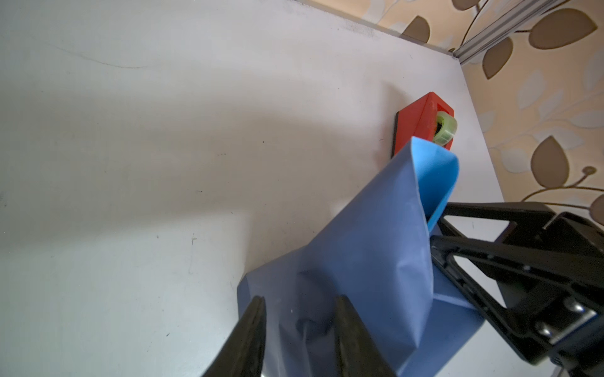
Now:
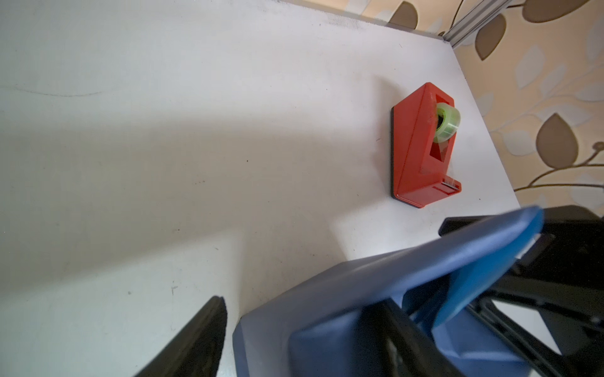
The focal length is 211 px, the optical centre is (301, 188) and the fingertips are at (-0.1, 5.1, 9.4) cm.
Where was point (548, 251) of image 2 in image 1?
[511, 239]
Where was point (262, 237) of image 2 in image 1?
[270, 210]
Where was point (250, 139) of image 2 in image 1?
[268, 124]
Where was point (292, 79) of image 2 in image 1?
[308, 75]
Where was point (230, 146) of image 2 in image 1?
[250, 128]
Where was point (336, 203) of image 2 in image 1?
[337, 189]
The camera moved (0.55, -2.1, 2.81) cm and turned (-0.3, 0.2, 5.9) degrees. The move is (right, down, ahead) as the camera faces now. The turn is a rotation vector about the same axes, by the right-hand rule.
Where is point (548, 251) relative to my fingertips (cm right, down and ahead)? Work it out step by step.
Same point in image 1: (511, 239)
Lens distortion: small
With the camera's turn undone = (511, 239) rotated by (0.3, -0.2, -5.9) degrees = (513, 216)
Parallax in x = 513 − 548 = -35 px
Pixels from centre = 513 − 301 = 212 px
Depth = (focal length × move right − pixels from centre × move ahead) ÷ parallax = (211 × 0.55 − 212 × 2.81) ÷ (-35) = (116.05 − 595.72) ÷ (-35) = -479.67 ÷ (-35) = 13.7 cm
Right of the camera ≈ 16.2 cm
Down from the camera ≈ 3.9 cm
From the fingertips = (right, down, depth) − fingertips = (16.2, 3.9, 13.7) − (-0.1, 5.1, 9.4) = (16.3, -1.2, 4.3) cm
Between the fingers? no
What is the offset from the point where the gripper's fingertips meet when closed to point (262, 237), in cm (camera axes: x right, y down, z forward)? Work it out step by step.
Same point in image 1: (270, 210)
Lens distortion: small
With the camera's turn undone = (270, 210) rotated by (0.3, -0.2, -5.9) degrees = (272, 212)
Parallax in y = 212 − 237 = -25 px
Pixels from centre = 212 − 188 = 24 px
Depth = (focal length × move down − pixels from centre × move ahead) ÷ parallax = (211 × (-2.1) − 24 × 2.81) ÷ (-25) = (-443.1 − 67.44) ÷ (-25) = -510.54 ÷ (-25) = 20.4 cm
Right of the camera ≈ -3.7 cm
Down from the camera ≈ 4.5 cm
From the fingertips = (right, down, depth) − fingertips = (-3.7, 4.5, 20.4) − (-0.1, 5.1, 9.4) = (-3.6, -0.6, 11.0) cm
Between the fingers? no
